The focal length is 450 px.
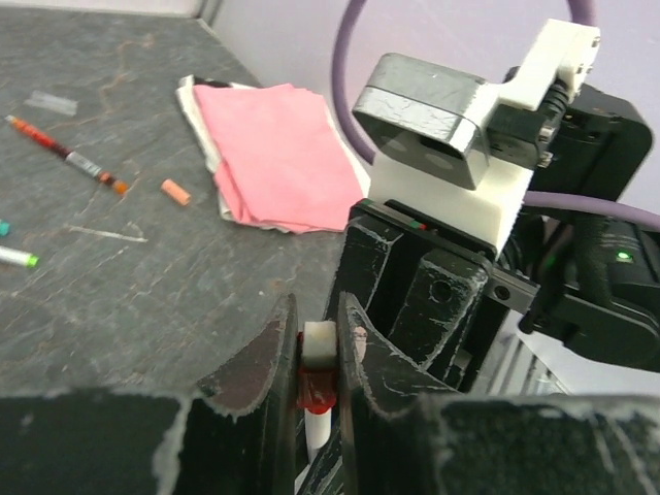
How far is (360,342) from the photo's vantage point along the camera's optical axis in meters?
0.10

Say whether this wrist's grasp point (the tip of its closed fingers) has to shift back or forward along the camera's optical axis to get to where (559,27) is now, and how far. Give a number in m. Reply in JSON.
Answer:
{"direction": "back", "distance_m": 0.022}

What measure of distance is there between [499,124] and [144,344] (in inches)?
12.06

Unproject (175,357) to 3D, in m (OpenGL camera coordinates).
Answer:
(-0.122, -0.087, -0.351)

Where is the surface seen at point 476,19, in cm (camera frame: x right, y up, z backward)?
(18.2, 28.3, -55.0)

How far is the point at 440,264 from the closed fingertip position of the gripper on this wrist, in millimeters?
43

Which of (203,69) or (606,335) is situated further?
(203,69)

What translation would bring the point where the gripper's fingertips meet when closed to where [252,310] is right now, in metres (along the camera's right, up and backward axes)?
(-0.070, -0.040, -0.267)

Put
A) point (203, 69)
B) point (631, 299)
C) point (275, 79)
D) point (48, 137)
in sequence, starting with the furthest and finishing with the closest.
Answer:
point (275, 79) → point (203, 69) → point (48, 137) → point (631, 299)

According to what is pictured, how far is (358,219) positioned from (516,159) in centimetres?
5.8

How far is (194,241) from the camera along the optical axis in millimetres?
423

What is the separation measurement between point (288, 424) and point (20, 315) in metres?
0.31

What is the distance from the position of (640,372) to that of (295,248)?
1.654 feet

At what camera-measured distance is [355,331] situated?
0.11m

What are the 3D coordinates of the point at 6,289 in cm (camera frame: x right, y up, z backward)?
(-22.8, -2.9, -30.9)

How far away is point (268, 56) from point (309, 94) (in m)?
0.18

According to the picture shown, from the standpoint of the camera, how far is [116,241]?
37.7cm

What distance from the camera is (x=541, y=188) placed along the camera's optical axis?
20.3cm

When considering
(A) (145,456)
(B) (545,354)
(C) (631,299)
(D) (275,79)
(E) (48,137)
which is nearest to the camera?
(A) (145,456)

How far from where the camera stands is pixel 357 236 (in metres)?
0.17

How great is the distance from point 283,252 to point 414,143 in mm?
348

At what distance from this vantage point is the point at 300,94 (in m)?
0.60

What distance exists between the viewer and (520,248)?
0.21 meters

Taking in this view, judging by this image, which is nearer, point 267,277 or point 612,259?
point 612,259

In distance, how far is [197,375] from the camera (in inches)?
13.86

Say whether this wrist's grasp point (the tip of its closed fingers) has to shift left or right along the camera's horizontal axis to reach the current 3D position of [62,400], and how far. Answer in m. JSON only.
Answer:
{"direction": "left", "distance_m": 0.017}

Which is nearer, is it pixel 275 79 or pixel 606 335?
pixel 606 335
